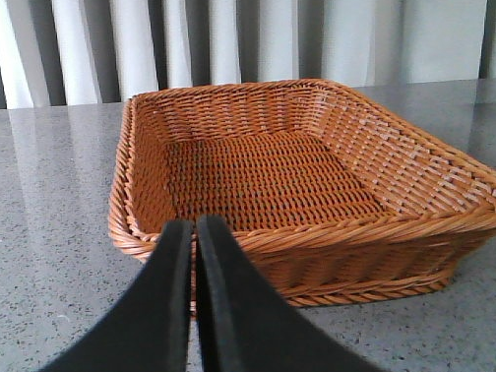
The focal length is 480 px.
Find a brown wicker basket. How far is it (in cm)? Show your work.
Pixel: (138, 160)
Opposite edges: (120, 135), (482, 244)
Span in the image = sqrt((482 - 120)^2 + (244 - 135)^2) = 378 px
Actual span: about 26.5 cm
Distance = focal length * actual span / span in the image = 480 * 26.5 / 378 = 33.7 cm
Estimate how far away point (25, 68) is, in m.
0.730
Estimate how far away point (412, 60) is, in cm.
75.8
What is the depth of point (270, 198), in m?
0.399
